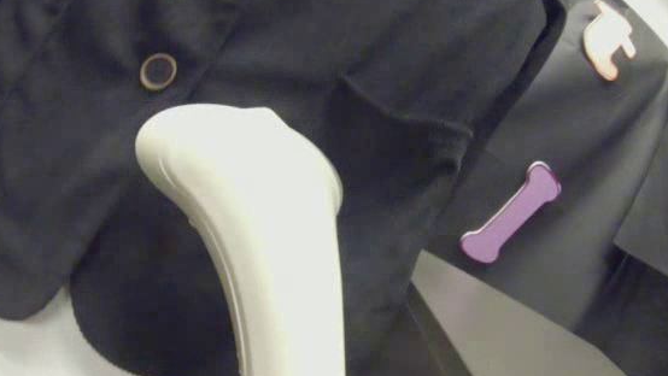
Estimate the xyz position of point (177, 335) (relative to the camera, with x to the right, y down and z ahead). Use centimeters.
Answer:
(-8.9, 9.2, 19.5)

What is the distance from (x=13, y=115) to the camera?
0.549ft

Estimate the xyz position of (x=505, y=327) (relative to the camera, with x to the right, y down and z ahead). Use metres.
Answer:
(0.171, 0.144, 0.336)

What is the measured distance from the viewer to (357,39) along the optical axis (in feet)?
0.69

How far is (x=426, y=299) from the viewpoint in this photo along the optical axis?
0.28m

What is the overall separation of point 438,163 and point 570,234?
2.697ft

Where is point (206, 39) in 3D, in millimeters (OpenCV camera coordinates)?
(-63, -94, 188)

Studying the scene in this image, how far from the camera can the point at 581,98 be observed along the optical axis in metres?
0.77

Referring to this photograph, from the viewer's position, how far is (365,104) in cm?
21.3

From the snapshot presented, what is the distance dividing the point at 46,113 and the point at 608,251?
3.596 feet

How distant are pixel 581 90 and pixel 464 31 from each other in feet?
2.41

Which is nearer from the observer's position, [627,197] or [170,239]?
[170,239]

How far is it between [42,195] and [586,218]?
3.391 feet

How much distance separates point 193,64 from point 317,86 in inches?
2.61

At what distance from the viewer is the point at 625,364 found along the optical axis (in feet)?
2.12

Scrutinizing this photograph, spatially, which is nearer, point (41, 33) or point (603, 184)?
point (41, 33)

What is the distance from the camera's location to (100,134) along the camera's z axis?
0.586ft

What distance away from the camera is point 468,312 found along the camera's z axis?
0.31 m

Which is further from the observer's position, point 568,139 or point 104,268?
point 568,139

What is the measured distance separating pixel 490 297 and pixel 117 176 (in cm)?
43.3

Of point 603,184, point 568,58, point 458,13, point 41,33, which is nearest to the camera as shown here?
point 41,33

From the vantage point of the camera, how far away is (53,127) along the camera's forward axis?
17.3 cm

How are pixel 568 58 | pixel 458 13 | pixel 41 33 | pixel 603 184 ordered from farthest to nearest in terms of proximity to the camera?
pixel 603 184 > pixel 568 58 > pixel 458 13 > pixel 41 33
